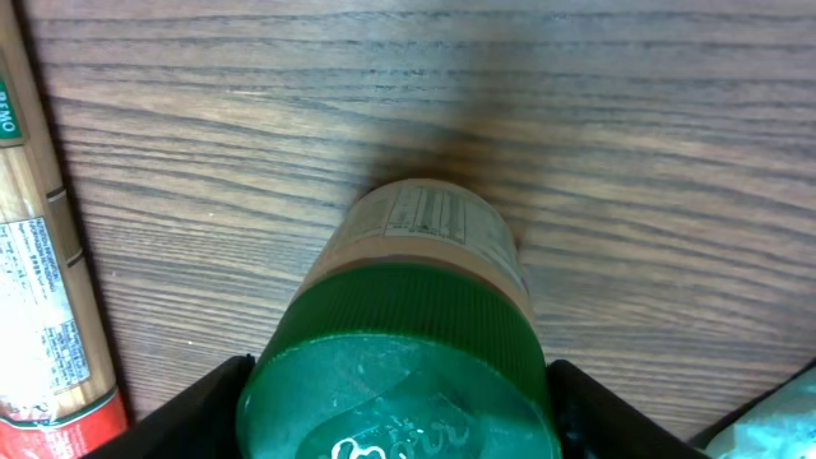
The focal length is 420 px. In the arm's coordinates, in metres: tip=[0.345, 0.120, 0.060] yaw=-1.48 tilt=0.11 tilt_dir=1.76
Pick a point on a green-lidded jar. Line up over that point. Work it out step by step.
Green-lidded jar: at (398, 375)
Spot straight below the gripper: (403, 379)
Offset right in the picture ~ 0.000 m
Offset up in the picture ~ 0.016 m
Picture right, in the arm's axes = (cos(yaw), sin(yaw)) = (cos(-1.48), sin(-1.48)) = (0.091, -0.996)
Picture up, in the arm's axes = (-sin(yaw), cos(yaw)) = (0.996, 0.091)
Move = offset right * picture right + offset up * picture up = 0.000 * (0.091, -0.996) + 0.016 * (0.996, 0.091) = (0.016, 0.001) m
Target = tip + move = (0.345, 0.120) + (0.016, 0.001) = (0.361, 0.121) m
Distance to move = sqrt(0.016**2 + 0.001**2) = 0.016 m
Already lined up (within 0.02 m)? 0.016 < 0.02, so yes
